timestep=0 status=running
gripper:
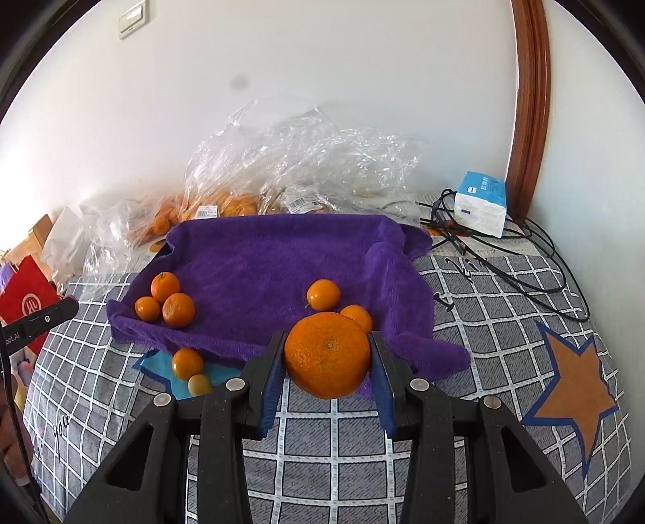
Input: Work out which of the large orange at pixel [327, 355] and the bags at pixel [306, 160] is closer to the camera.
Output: large orange
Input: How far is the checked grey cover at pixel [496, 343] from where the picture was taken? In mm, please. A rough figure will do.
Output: 205
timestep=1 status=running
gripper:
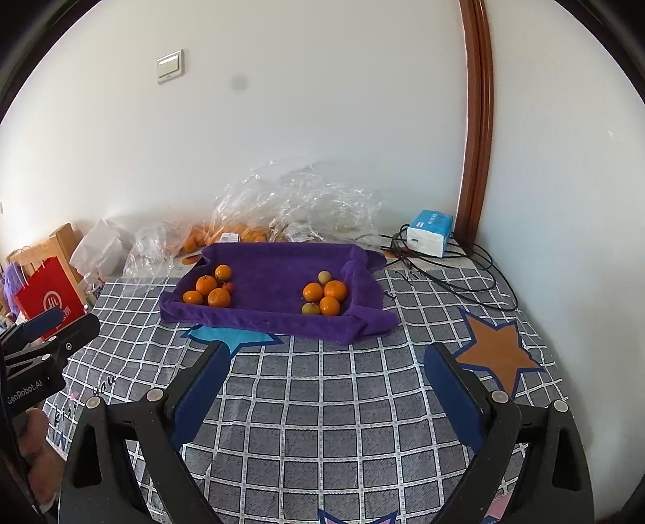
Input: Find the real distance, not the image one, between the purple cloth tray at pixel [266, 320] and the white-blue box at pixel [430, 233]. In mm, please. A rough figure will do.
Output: 382
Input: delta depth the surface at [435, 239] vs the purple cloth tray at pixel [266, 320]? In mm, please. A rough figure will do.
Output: 145
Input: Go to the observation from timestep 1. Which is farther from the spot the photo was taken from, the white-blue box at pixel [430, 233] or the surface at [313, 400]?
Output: white-blue box at pixel [430, 233]
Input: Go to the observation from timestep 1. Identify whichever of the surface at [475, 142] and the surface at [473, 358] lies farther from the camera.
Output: surface at [475, 142]
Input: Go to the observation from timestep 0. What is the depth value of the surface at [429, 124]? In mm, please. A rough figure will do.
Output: 380
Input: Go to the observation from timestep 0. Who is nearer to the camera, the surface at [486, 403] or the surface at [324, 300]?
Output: surface at [486, 403]
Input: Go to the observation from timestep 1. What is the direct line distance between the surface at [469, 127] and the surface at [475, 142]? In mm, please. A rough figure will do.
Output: 45
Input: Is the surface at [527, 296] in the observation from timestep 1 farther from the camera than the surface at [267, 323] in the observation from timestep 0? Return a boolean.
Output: True
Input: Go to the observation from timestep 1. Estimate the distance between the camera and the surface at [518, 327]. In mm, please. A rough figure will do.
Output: 347
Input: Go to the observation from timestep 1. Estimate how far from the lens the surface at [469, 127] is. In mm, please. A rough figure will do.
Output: 491
